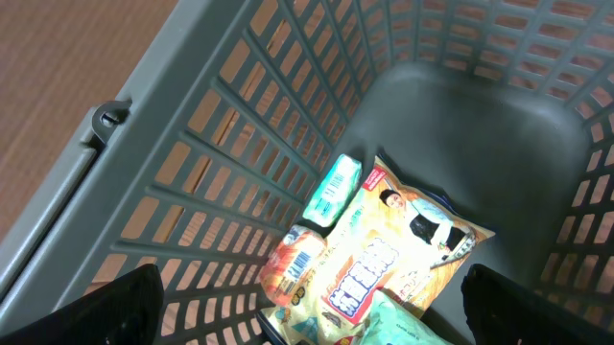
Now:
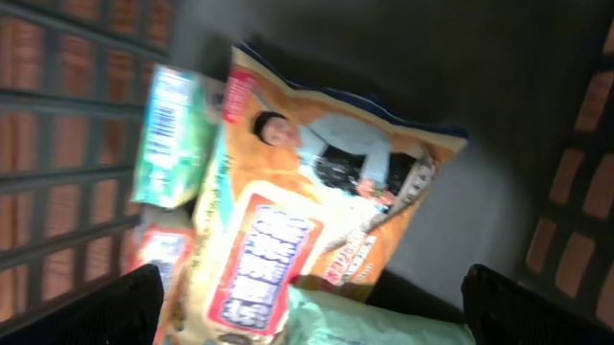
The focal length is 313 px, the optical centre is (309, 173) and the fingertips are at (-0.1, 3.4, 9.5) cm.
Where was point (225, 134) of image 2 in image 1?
[363, 195]
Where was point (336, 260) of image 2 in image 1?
[408, 283]
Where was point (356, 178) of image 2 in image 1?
[431, 235]
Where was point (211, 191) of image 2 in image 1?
[347, 223]
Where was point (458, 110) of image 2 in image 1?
[491, 220]
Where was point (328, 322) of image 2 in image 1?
[398, 316]
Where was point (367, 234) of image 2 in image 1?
[430, 270]
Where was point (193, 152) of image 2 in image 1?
[343, 200]
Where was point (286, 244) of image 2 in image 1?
[382, 263]
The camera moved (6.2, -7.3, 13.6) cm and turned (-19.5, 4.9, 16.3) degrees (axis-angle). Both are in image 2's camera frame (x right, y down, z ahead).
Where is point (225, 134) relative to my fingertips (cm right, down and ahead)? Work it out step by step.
Same point in image 1: (363, 195)
Lens distortion: small
With the camera's turn undone = (363, 195) rotated by (19.5, -4.9, -16.3) degrees = (326, 75)
Parallax in x = 326 − 225 = 101 px
Pixels from centre = 326 − 309 = 17 px
Depth = (focal length × move right − pixels from centre × move ahead) ÷ parallax = (313 × 6.2 − 17 × 13.6) ÷ 101 = (1940.6 − 231.2) ÷ 101 = 1709.4 ÷ 101 = 16.9 cm
Right of the camera = (x − centre x) × depth ÷ focal length = (225 − 309) × 16.9 ÷ 313 = -4.5 cm
Down from the camera = (y − centre y) × depth ÷ focal length = (134 − 173) × 16.9 ÷ 313 = -2.1 cm
Offset = (right, down, depth) − fingertips = (-4.5, -2.1, 16.9) − (-0.1, 3.4, 9.5) = (-4.4, -5.5, 7.4) cm
If I closed now, would that point be between the fingertips? no
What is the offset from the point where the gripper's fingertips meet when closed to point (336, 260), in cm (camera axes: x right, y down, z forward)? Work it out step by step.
Same point in image 1: (408, 283)
Lens distortion: small
With the camera's turn undone = (408, 283) rotated by (19.5, -4.9, -16.3) degrees = (386, 146)
Parallax in y = 146 − 260 = -114 px
Pixels from centre = 146 − 173 = -27 px
Depth = (focal length × move down − pixels from centre × move ahead) ÷ parallax = (313 × (-7.3) − (-27) × 13.6) ÷ (-114) = (-2284.9 − (-367.2)) ÷ (-114) = -1917.7 ÷ (-114) = 16.8 cm
Right of the camera = (x − centre x) × depth ÷ focal length = (336 − 309) × 16.8 ÷ 313 = 1.4 cm
Down from the camera = (y − centre y) × depth ÷ focal length = (260 − 173) × 16.8 ÷ 313 = 4.7 cm
Offset = (right, down, depth) − fingertips = (1.4, 4.7, 16.8) − (-0.1, 3.4, 9.5) = (1.5, 1.3, 7.3) cm
If I closed now, would that point be between the fingertips? no
